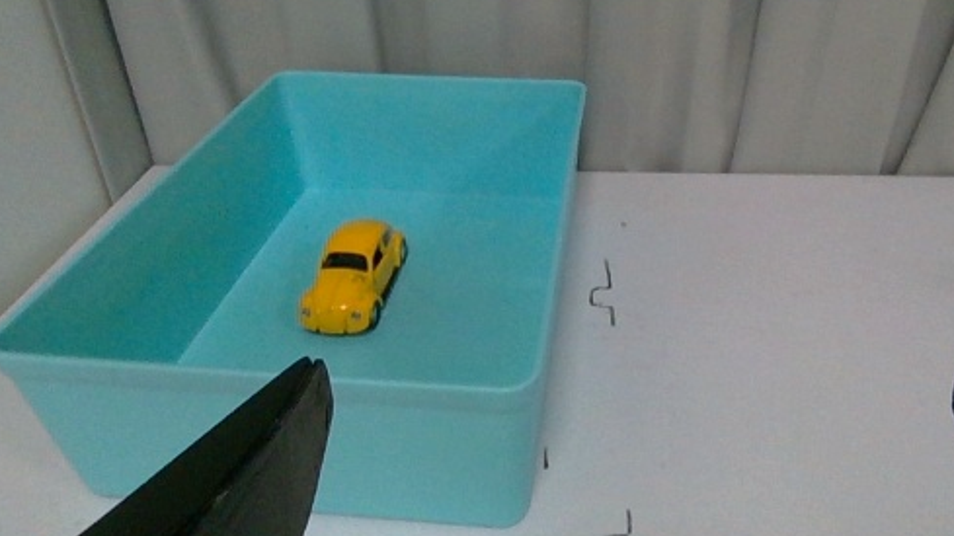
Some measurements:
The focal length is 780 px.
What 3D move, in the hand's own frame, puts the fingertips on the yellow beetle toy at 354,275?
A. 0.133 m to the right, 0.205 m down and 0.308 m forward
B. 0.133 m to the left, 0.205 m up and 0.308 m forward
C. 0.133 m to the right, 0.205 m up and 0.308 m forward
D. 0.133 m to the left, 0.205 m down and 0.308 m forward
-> D
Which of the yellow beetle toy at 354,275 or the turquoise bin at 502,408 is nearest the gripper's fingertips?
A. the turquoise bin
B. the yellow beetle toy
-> A
